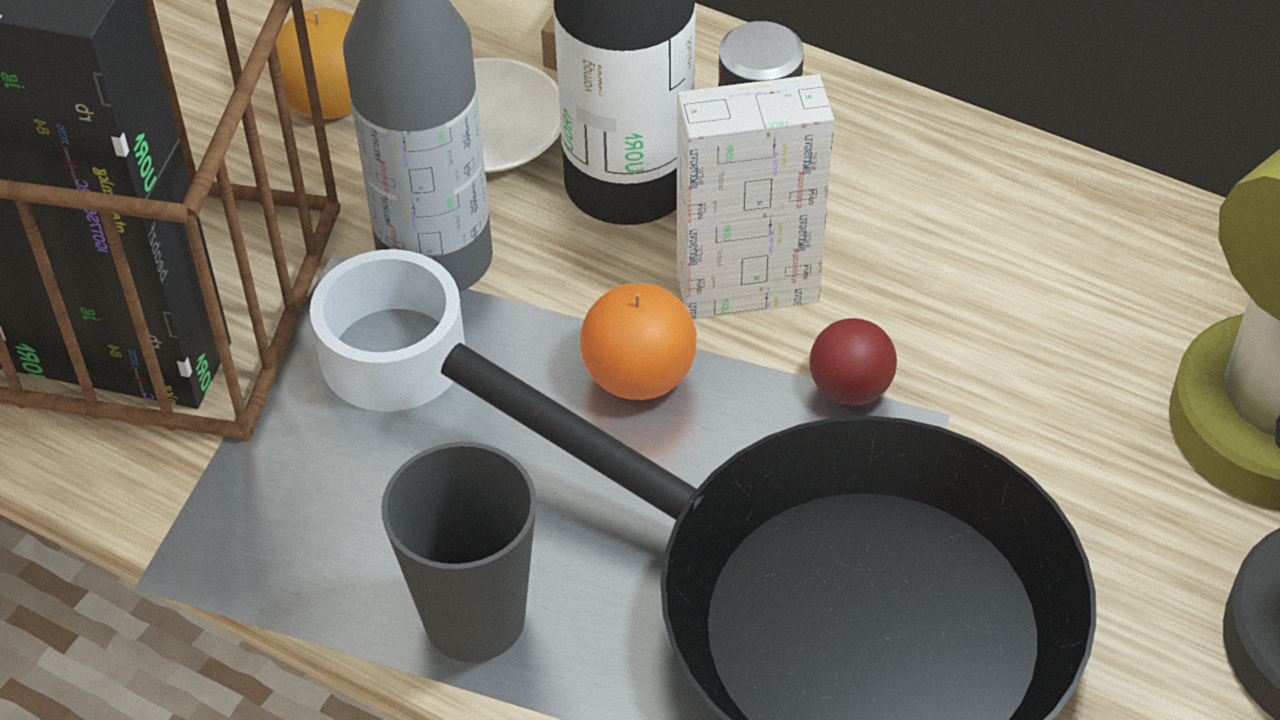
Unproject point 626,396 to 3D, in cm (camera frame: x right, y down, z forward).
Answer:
(-0.8, 2.2, 127.6)

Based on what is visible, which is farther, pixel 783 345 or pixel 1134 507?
pixel 783 345

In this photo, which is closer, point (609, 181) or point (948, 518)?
point (948, 518)

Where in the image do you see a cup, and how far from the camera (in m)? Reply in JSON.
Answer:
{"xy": [461, 526], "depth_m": 1.183}

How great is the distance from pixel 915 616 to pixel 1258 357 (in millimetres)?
247

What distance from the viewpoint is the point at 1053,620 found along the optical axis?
1.175 metres

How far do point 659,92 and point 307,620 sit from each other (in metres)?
0.390

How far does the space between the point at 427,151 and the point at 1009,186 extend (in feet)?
1.338

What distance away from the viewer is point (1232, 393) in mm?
1244

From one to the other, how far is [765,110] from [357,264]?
277 millimetres

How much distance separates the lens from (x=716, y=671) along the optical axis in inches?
46.12

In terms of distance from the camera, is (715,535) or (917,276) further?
(917,276)

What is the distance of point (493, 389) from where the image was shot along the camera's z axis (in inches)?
48.12

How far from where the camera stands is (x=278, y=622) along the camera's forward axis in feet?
3.942

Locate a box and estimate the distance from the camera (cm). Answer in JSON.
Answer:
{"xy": [752, 194], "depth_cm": 126.0}

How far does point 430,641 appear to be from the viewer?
1191 mm

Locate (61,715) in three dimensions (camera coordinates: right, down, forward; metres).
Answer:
(-0.613, 0.377, 2.221)

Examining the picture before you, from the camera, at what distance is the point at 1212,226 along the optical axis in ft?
4.548

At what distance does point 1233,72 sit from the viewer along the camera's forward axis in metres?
1.568
